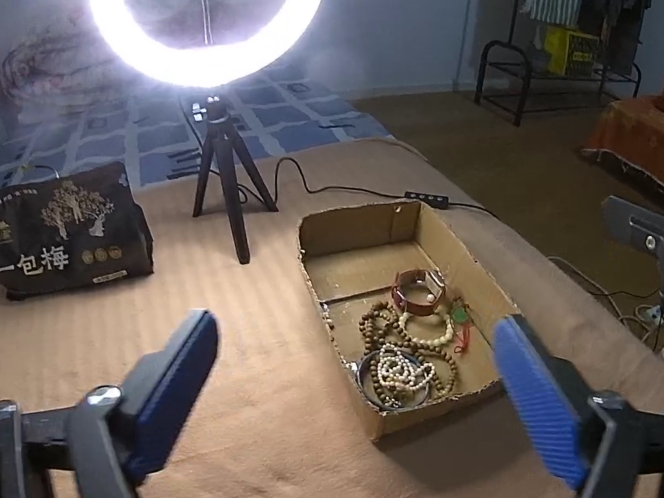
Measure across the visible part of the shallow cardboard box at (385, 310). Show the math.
Actual size ≈ 18.0 cm
Edge pixels: (329, 332), (487, 272)
Size in pixels = √((487 - 329)² + (332 - 272)²) = 169 px
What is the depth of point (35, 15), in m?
0.743
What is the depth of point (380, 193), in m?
0.637
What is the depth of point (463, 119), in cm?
185.9
